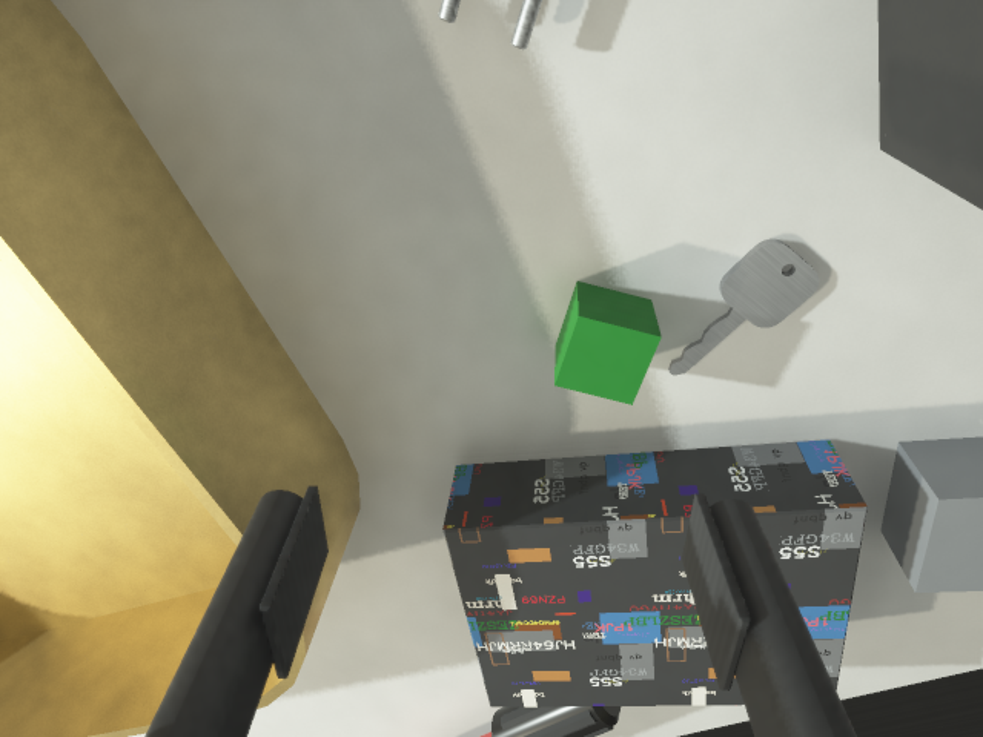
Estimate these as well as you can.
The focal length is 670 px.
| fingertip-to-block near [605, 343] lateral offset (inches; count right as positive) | +1.1 |
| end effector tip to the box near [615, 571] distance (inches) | 4.6 |
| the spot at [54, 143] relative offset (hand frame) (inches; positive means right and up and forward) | (-4.5, +2.0, +3.0) |
